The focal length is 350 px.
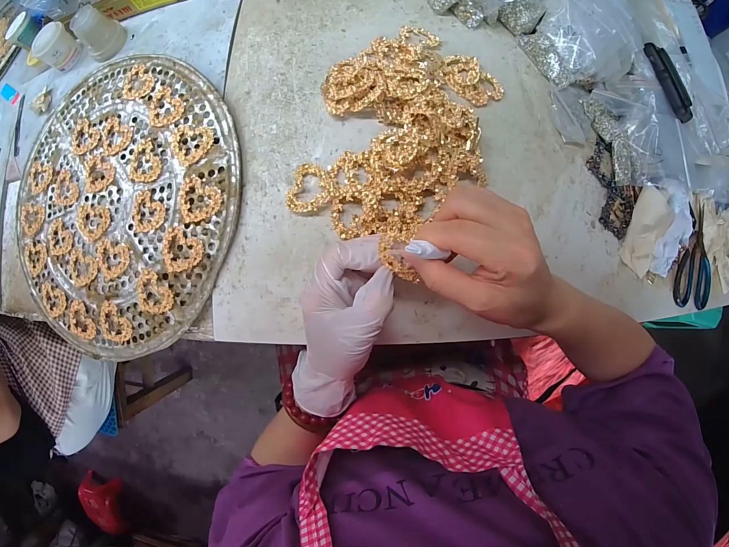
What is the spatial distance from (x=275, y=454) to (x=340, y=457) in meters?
0.119

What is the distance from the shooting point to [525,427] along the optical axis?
0.825 ft

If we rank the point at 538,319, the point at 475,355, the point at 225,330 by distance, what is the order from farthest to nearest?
the point at 475,355
the point at 225,330
the point at 538,319

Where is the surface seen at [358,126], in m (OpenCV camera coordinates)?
(-0.006, -0.145, 0.322)

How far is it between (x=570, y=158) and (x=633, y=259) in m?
0.145

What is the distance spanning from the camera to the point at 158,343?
12.46 inches

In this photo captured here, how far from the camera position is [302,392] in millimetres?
296

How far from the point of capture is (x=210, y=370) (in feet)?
3.510

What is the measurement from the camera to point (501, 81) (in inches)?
12.83

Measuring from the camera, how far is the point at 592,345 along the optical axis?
255mm

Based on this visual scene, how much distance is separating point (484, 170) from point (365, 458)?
0.294 metres

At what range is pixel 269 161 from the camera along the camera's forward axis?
31.8 centimetres

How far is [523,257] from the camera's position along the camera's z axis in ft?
0.618

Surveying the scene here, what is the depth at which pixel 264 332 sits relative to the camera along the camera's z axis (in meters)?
0.318

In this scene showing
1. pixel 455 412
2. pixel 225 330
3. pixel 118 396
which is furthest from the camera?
pixel 118 396

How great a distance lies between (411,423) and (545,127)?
33.5 centimetres

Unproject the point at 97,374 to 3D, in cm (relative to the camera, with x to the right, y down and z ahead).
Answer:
(-51.7, 20.4, 50.8)

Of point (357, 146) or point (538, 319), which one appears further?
point (357, 146)

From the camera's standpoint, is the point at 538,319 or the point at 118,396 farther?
the point at 118,396

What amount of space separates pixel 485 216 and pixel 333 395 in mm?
189

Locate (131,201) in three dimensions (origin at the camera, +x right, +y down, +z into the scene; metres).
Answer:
(-0.255, -0.078, 0.312)

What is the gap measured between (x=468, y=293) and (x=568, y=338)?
11.9cm

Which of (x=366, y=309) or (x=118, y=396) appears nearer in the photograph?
(x=366, y=309)
